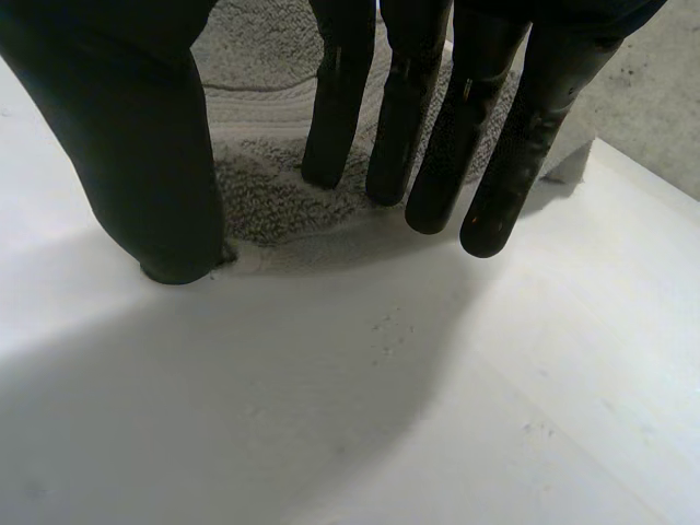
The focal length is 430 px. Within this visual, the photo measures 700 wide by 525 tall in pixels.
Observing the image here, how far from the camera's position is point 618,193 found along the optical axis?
0.420 m

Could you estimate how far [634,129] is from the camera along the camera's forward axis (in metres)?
0.536

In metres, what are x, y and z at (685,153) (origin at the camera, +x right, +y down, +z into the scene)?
(0.408, -0.127, 0.514)

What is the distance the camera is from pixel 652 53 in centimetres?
50.4

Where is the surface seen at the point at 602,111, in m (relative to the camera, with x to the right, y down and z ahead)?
(0.330, -0.191, 0.550)

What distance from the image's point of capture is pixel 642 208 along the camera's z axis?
0.414m

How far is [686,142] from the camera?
20.08 inches

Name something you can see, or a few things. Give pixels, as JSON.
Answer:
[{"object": "towel", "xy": [263, 187]}]

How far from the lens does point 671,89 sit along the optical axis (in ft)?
1.652

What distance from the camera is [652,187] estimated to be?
0.473m

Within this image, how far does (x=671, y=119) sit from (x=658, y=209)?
16.2 centimetres

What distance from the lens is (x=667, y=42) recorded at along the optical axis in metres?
0.493

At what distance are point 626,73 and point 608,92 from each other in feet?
0.085
